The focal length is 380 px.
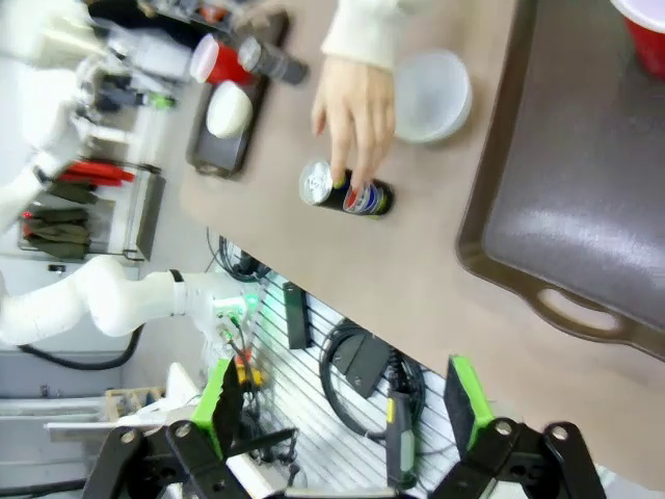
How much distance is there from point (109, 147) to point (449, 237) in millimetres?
3866

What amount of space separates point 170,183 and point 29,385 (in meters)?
3.092

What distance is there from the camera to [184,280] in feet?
2.880

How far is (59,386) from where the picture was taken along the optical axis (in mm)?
3562

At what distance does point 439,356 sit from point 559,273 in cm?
16.6

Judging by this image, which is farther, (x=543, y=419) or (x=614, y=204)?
(x=543, y=419)

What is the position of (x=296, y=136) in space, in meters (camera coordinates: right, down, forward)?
(-0.070, -0.206, 0.619)

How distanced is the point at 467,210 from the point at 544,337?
0.152 meters

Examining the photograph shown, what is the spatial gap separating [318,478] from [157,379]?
327.2cm

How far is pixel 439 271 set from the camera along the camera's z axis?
16.58 inches

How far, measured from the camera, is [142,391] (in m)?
3.328

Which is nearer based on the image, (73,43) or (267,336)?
(267,336)

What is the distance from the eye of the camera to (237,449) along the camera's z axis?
0.590 meters

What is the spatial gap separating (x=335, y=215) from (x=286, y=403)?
50.6 centimetres

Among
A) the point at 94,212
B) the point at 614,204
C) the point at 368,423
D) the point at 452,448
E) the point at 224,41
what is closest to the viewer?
the point at 614,204

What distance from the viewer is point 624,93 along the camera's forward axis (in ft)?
0.872

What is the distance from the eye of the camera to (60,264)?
330.9cm

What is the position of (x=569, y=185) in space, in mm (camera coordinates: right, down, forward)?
(226, -70, 315)

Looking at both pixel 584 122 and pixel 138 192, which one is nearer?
pixel 584 122

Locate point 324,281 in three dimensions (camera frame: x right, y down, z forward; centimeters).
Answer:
(-1.9, 3.5, 55.4)

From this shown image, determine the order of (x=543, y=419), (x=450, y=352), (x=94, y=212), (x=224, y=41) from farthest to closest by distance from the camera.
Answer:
(x=94, y=212) > (x=224, y=41) > (x=450, y=352) > (x=543, y=419)

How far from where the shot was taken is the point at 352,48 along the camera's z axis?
0.325 metres

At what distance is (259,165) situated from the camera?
695 mm
